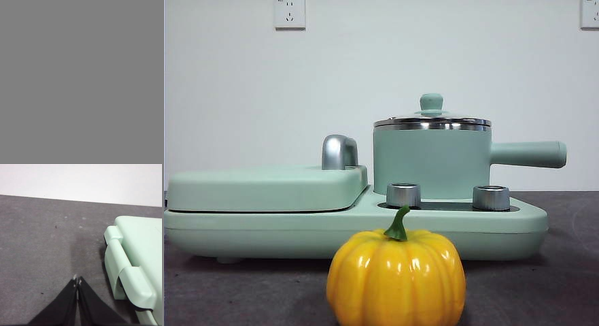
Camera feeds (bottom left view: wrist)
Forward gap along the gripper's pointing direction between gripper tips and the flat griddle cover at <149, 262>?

7.9 cm

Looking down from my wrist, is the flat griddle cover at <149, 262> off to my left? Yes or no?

no

